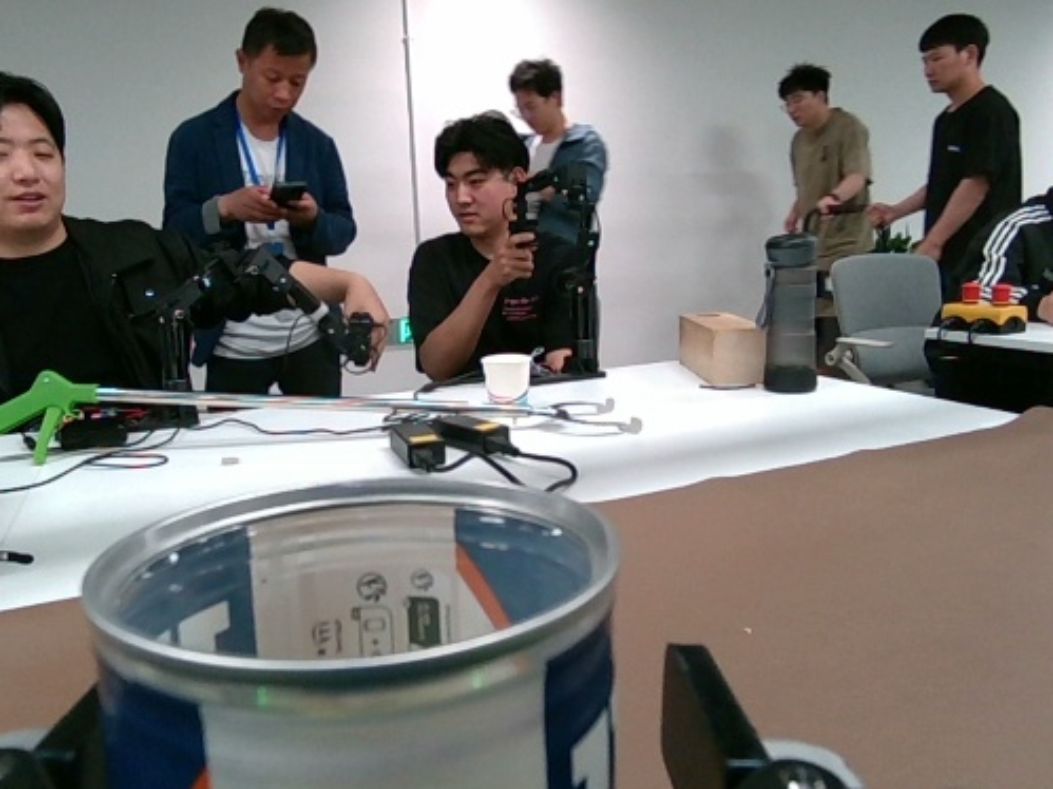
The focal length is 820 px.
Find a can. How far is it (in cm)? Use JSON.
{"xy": [357, 674], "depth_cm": 9.6}
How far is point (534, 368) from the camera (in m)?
1.468
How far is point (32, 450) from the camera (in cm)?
108.2
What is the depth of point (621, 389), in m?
1.323
